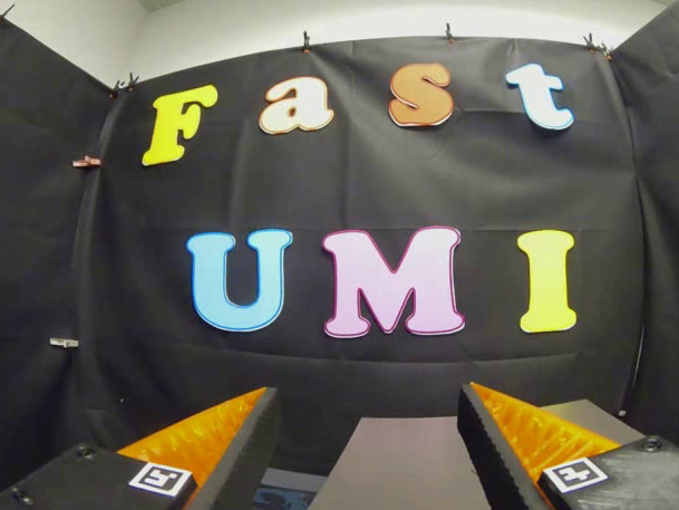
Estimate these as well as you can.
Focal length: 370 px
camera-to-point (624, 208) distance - 77.9 cm.
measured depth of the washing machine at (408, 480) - 32.0 cm.
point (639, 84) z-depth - 72.0 cm.
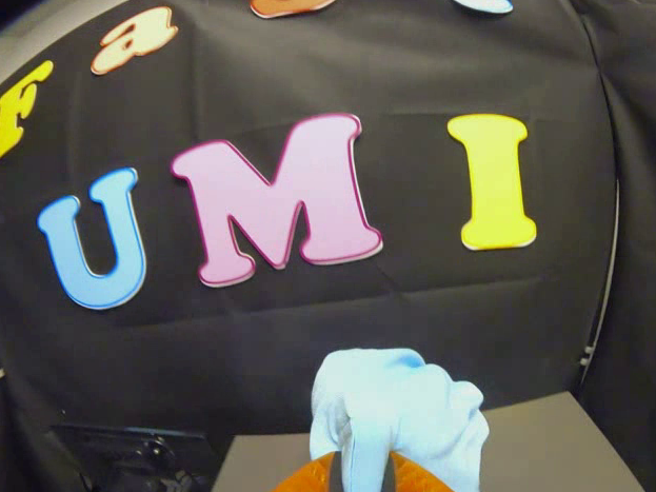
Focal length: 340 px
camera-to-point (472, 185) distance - 56.9 cm.
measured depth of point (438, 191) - 57.5 cm.
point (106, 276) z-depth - 62.4 cm.
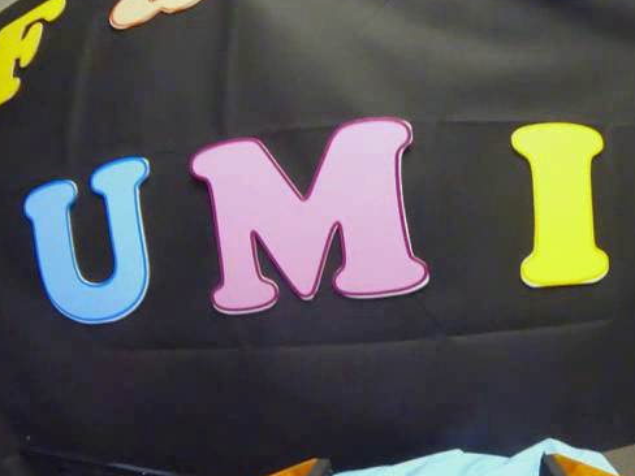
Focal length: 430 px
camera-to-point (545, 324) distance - 57.8 cm.
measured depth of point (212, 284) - 66.1 cm.
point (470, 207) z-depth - 59.5 cm.
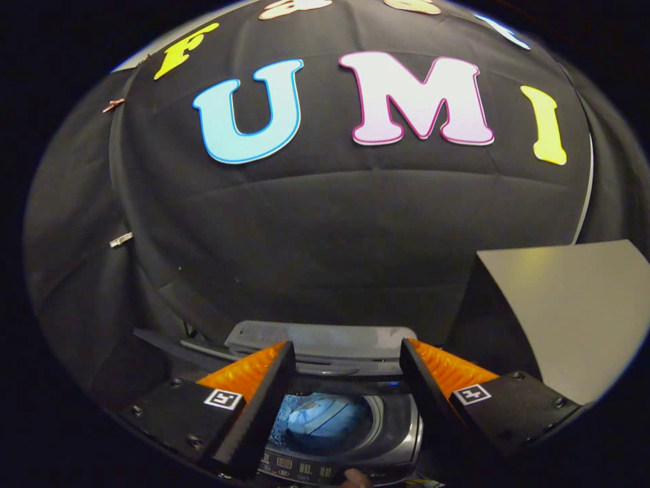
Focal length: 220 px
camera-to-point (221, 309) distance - 74.8 cm.
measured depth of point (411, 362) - 11.0 cm.
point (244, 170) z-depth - 49.2 cm.
